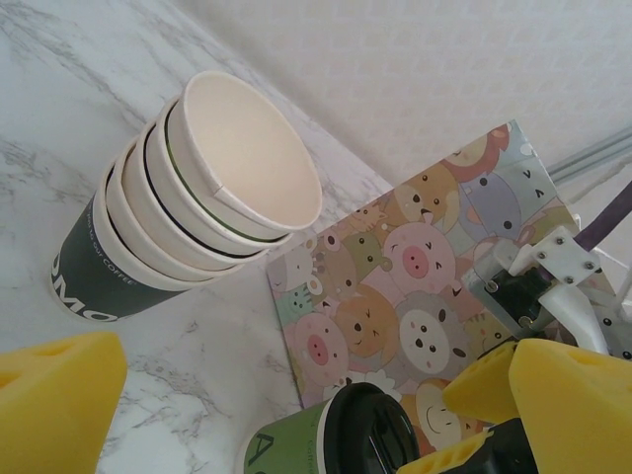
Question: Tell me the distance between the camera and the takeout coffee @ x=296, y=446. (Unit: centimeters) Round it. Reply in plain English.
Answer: From where the picture was taken, the takeout coffee @ x=296, y=446 is about 25 cm away.

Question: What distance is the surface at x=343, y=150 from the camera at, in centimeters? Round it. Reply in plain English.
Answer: Along the camera's viewing axis, the surface at x=343, y=150 is 72 cm out.

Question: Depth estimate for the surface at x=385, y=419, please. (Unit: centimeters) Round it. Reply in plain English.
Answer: Looking through the camera, the surface at x=385, y=419 is about 25 cm away.

